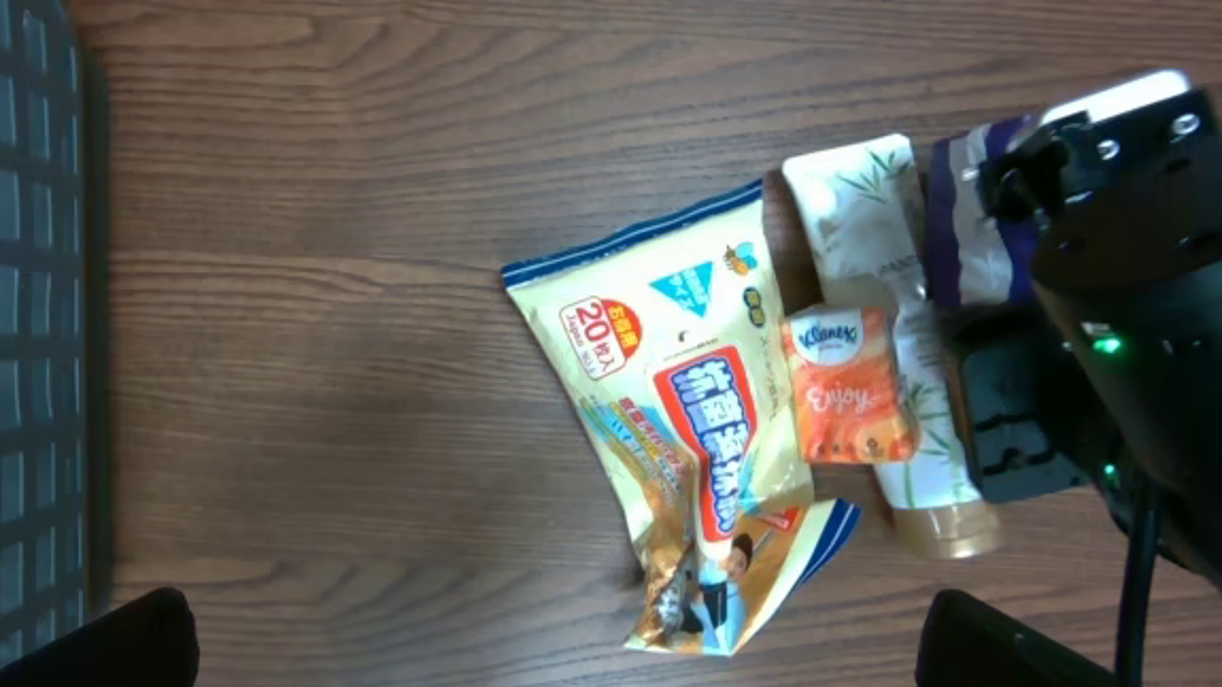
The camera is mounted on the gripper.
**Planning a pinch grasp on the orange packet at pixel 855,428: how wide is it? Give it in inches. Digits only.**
1.9

